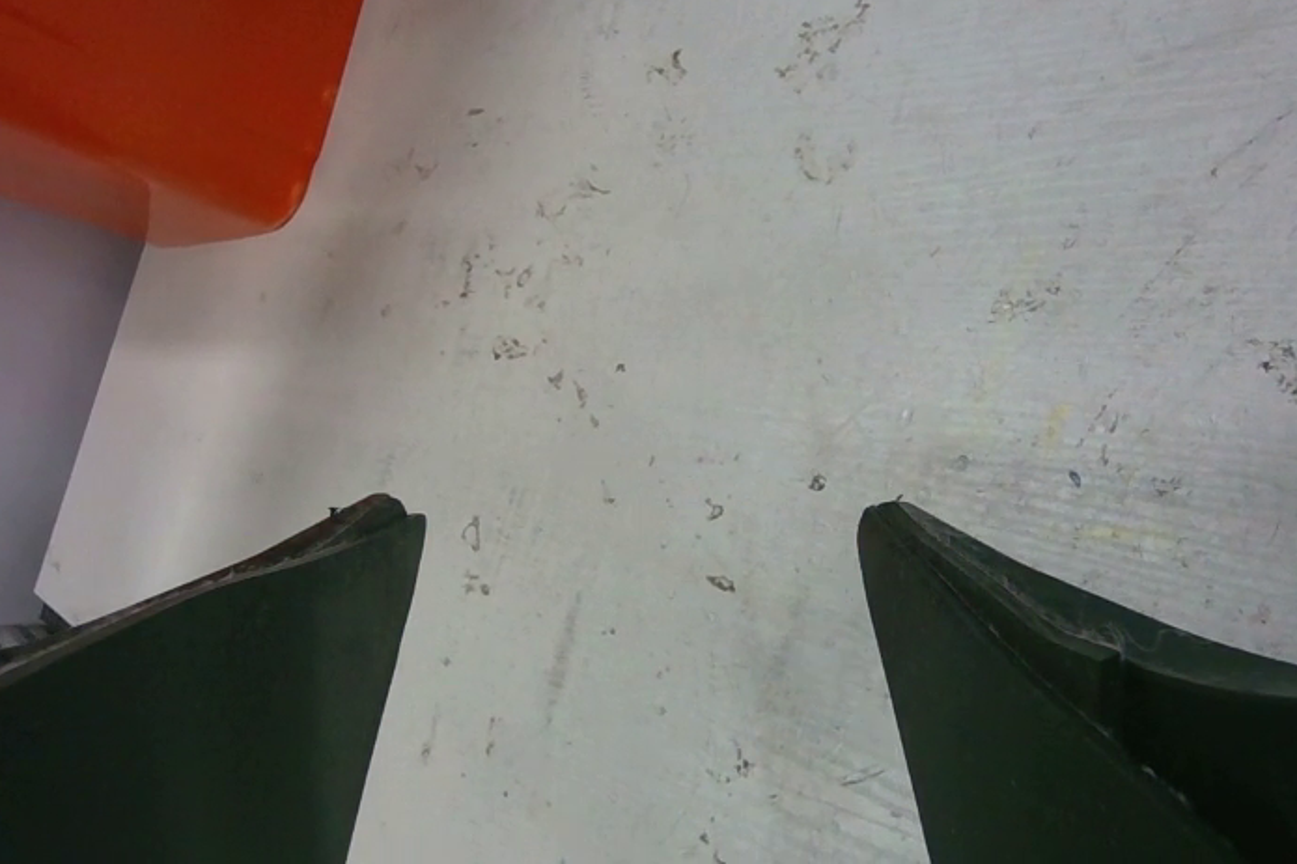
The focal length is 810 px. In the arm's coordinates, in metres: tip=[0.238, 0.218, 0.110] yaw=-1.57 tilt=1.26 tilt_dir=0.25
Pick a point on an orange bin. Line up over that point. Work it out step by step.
Orange bin: at (112, 94)
Spot straight below the gripper: (868, 569)
Error right in the image ~ -0.333 m
Error up in the image ~ 0.251 m
Image right, in the arm's axes = (cos(yaw), sin(yaw)) = (cos(-1.57), sin(-1.57)) = (0.001, -1.000)
Image up, in the arm's axes = (-sin(yaw), cos(yaw)) = (1.000, 0.001)
Move = error right * image right + error up * image up = -0.333 * (0.001, -1.000) + 0.251 * (1.000, 0.001) = (0.251, 0.333) m
Target = tip + move = (0.238, 0.218) + (0.251, 0.333) = (0.489, 0.551) m
Distance to move = sqrt(0.251**2 + 0.333**2) = 0.417 m
Already lined up (within 0.02 m)? 0.417 >= 0.02, so no
